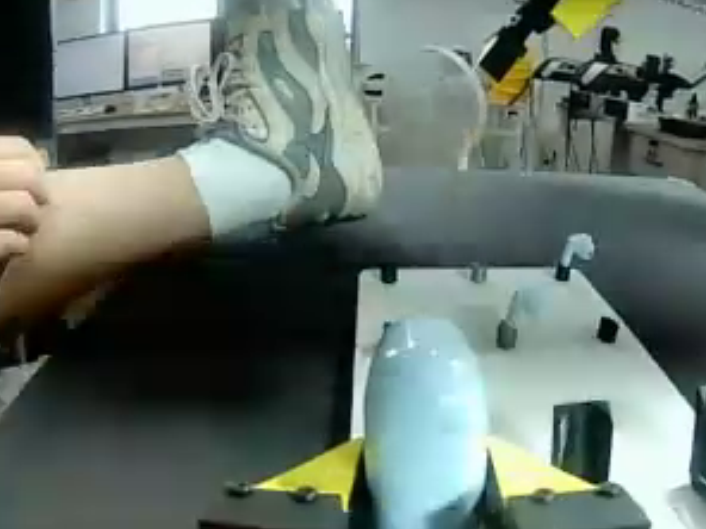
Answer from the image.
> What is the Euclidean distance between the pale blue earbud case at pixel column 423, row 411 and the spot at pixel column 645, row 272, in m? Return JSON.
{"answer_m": 0.330}
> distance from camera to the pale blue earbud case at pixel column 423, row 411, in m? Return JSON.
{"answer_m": 0.092}
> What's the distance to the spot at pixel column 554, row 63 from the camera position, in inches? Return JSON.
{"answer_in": 77.3}
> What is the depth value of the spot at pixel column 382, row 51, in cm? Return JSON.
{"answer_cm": 256.8}
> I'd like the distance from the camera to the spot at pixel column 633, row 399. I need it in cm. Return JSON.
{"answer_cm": 20.0}
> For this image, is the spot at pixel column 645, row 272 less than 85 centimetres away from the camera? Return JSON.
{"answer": true}
